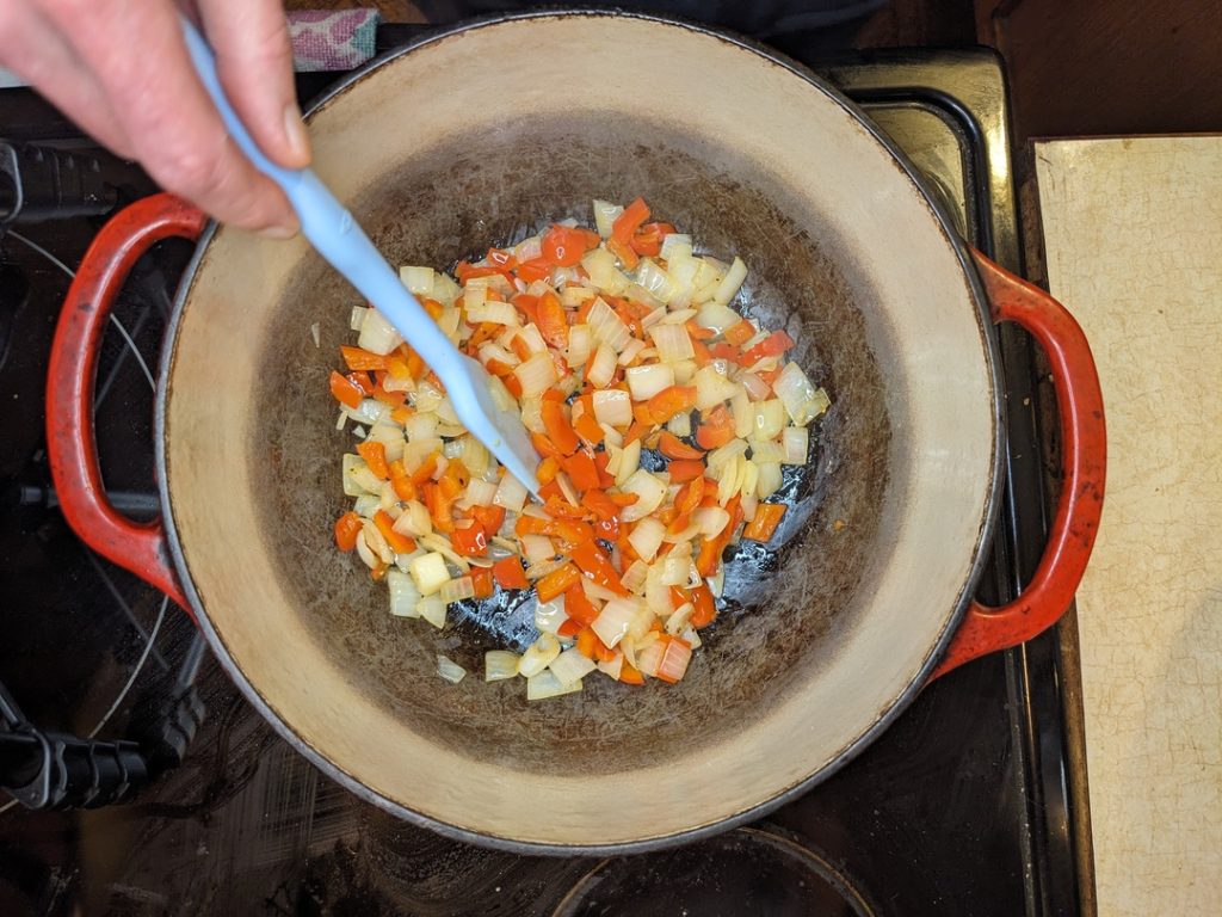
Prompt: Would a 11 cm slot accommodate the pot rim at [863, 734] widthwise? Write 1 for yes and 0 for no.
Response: 0

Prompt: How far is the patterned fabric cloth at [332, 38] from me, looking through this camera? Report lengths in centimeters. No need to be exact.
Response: 41

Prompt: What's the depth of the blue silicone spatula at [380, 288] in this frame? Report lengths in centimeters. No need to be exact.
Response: 33

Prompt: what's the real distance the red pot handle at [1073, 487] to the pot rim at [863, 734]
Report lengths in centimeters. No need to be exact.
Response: 10

